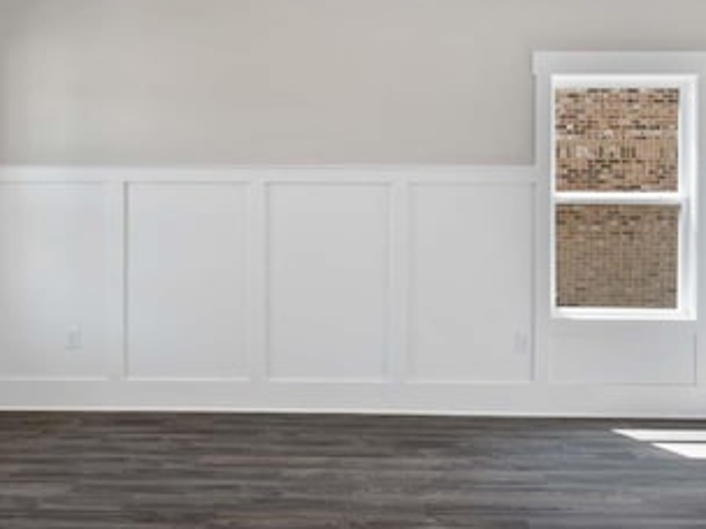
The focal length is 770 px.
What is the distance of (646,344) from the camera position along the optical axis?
14.4ft

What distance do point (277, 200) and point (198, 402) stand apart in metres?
1.28

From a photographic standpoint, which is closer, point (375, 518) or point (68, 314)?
point (375, 518)

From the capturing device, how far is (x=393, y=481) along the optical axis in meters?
3.26

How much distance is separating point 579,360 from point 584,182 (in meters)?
1.05

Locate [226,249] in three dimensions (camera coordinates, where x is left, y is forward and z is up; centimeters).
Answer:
(74, 457, 9)

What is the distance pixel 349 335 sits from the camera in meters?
4.54

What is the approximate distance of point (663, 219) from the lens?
4.42 meters

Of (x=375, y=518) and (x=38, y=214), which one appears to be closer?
(x=375, y=518)

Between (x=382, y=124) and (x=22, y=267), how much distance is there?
2300mm

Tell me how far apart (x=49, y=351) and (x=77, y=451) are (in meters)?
1.07

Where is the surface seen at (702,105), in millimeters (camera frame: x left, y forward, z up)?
(-2035, 4308, 925)

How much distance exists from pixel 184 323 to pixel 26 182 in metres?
1.26

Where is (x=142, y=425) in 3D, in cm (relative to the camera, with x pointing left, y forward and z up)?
(113, 428, -88)

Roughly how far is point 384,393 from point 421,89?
5.92 feet

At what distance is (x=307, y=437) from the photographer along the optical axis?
4006 millimetres

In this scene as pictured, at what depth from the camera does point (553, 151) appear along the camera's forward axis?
441 centimetres

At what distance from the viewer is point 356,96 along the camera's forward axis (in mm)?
4498

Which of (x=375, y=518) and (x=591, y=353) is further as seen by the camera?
(x=591, y=353)

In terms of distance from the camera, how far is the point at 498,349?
446cm

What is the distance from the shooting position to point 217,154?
4574 mm
